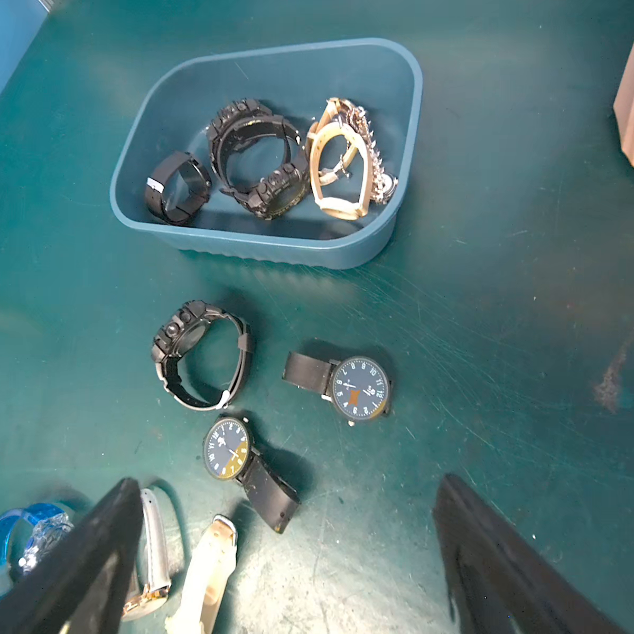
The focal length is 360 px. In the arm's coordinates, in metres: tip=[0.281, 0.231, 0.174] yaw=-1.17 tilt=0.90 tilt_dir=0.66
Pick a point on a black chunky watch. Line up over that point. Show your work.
Black chunky watch: pixel (201, 357)
Going straight down, the gripper lands at: (353, 481)
Error right in the picture ≈ -0.122 m
Error up in the picture ≈ 0.087 m
Picture right, in the arm's axes = (cos(yaw), sin(yaw)) = (cos(-1.17), sin(-1.17)) = (0.390, -0.921)
Picture up, in the arm's axes = (-sin(yaw), cos(yaw)) = (0.921, 0.390)
Move = error right × picture right + error up × picture up = -0.122 × (0.390, -0.921) + 0.087 × (0.921, 0.390) = (0.033, 0.146) m
New position = tip + move = (0.281, 0.231) + (0.033, 0.146) = (0.314, 0.377) m
Distance to move = √(0.033² + 0.146²) = 0.150 m
Lined up to begin with (within 0.02 m)? 0.150 ≥ 0.02, so no
